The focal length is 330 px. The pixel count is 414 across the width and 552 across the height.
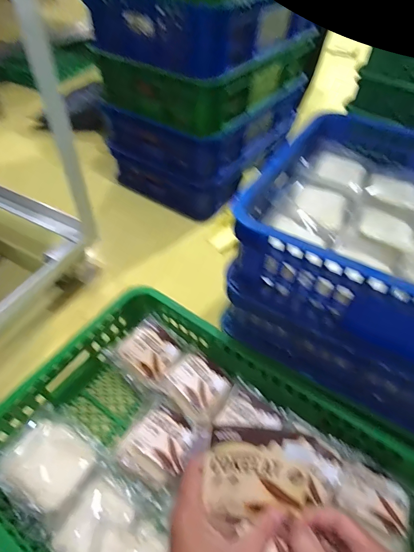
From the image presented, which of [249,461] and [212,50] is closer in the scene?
[249,461]

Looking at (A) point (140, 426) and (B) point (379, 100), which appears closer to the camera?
(A) point (140, 426)

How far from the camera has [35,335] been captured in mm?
786

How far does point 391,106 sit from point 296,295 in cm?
50.3

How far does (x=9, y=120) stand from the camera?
4.745 ft

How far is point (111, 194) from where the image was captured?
1.13 metres

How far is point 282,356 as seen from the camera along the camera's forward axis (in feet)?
1.89

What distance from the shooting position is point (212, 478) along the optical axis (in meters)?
0.28

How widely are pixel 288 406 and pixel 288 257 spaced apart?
28.6cm

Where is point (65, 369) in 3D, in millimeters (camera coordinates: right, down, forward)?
(-262, 172, 618)

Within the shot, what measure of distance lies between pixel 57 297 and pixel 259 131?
2.511 feet

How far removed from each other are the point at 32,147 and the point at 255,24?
1.16 meters

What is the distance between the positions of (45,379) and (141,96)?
740mm

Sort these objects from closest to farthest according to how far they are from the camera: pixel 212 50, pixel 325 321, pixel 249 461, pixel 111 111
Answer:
pixel 249 461
pixel 325 321
pixel 212 50
pixel 111 111

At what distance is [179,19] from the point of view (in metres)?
0.69

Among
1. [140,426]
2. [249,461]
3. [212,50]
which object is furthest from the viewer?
[212,50]

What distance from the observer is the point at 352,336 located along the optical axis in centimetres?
48.0

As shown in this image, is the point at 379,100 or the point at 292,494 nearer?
the point at 292,494

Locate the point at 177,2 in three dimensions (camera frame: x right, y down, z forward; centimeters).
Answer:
(-5.9, -54.6, 66.8)

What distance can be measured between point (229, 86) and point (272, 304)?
22.35 inches

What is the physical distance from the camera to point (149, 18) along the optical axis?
740mm

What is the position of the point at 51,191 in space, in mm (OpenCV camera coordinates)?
(-747, -406, 1605)

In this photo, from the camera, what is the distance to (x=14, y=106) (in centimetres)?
144.5
